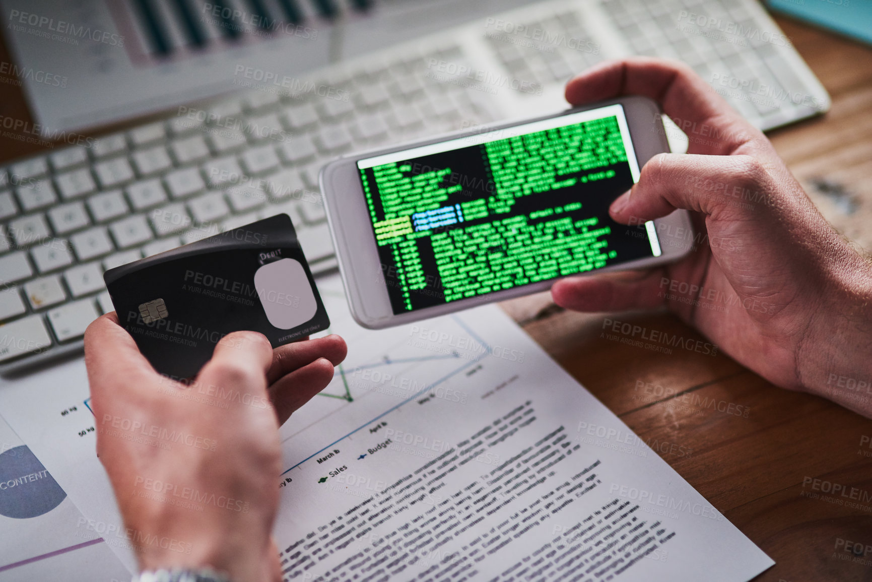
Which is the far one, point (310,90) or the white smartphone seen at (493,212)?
The farther one is point (310,90).
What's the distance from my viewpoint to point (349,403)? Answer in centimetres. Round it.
28 centimetres, roughly.
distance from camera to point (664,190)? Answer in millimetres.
The depth is 275 millimetres.
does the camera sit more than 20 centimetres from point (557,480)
Yes.
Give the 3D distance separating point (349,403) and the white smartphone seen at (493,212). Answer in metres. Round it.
~0.09 metres
